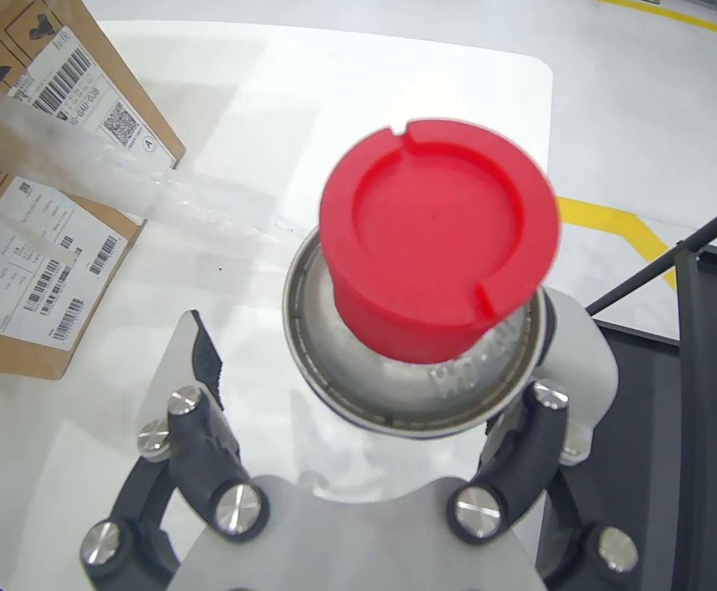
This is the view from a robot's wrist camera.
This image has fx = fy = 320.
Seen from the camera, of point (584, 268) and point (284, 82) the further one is point (584, 268).
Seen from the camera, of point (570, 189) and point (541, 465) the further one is point (570, 189).
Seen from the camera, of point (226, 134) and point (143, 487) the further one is point (226, 134).
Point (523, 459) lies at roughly 6.1 cm from the camera.
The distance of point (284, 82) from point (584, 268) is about 93.0 cm.
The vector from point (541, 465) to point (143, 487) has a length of 9.1 cm.
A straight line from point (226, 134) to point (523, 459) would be 36.0 cm long.
